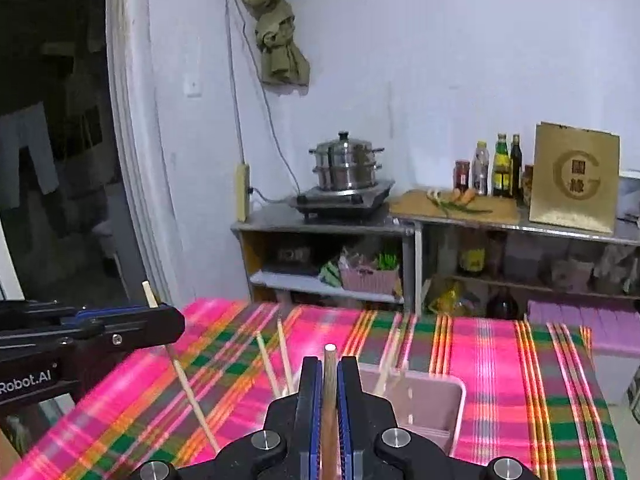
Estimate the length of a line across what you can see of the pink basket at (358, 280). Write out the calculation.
Actual span: about 22.0 cm
Edges: (341, 277), (399, 283)
Apparent span = sqrt((399 - 341)^2 + (283 - 277)^2) = 58 px
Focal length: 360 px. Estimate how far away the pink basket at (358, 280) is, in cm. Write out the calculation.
Distance from the camera = focal length * actual span / apparent span = 360 * 22.0 / 58 = 136.6 cm
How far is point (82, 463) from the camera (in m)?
0.361
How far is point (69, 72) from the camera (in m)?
1.961
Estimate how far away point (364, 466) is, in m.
0.072
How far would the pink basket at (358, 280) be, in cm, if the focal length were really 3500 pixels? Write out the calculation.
Distance from the camera = focal length * actual span / apparent span = 3500 * 22.0 / 58 = 1327.6 cm
